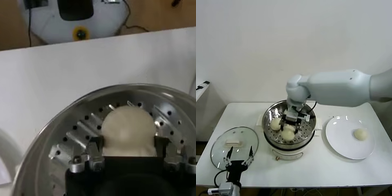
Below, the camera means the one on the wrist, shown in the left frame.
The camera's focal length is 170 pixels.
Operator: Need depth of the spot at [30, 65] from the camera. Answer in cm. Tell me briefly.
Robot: Relative to the camera, the spot at [30, 65] sits at a depth of 41.6 centimetres.
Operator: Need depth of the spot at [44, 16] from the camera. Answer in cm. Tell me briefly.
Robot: Relative to the camera, the spot at [44, 16] sits at a depth of 89.6 centimetres.
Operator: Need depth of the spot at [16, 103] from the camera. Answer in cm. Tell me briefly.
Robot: Relative to the camera, the spot at [16, 103] sits at a depth of 41.7 centimetres.
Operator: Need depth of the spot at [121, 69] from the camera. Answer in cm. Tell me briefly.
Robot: Relative to the camera, the spot at [121, 69] sits at a depth of 42.5 centimetres.
